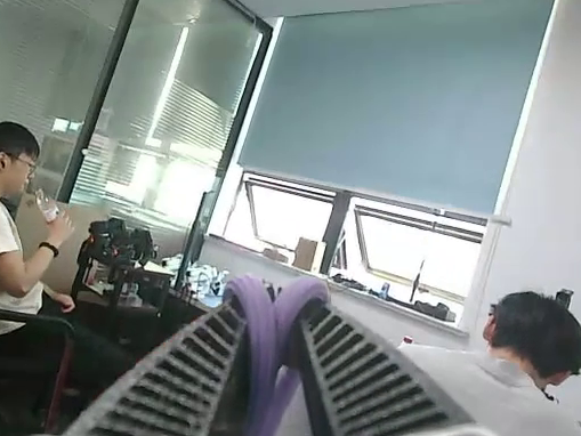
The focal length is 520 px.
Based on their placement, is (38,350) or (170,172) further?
(170,172)

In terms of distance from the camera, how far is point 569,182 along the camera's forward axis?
6.906 ft

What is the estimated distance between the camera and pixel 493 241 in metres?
2.259

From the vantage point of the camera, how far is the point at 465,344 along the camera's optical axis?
2.291 meters

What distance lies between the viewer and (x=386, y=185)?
2.723 metres

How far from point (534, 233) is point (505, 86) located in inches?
29.10

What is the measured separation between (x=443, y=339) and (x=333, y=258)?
2.568 ft

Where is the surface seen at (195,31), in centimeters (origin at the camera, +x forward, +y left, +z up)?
(334.6, 61.4, 121.2)

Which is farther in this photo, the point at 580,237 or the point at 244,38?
the point at 244,38

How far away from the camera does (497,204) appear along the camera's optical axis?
7.537 feet

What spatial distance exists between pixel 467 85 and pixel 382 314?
4.038 ft

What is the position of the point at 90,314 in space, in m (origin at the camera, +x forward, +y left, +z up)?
(2.167, 0.814, -0.393)

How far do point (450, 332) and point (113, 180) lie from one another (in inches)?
82.43

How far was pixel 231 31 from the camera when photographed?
137.57 inches

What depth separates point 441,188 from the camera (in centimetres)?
250.2

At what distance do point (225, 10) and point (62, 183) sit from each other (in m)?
1.548

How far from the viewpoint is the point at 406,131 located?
2.714 metres

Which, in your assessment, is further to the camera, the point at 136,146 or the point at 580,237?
the point at 136,146

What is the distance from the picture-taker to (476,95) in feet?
8.193

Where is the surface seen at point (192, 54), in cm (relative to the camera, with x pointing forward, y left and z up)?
(335.2, 63.6, 106.4)

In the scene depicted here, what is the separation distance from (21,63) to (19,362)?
1627mm
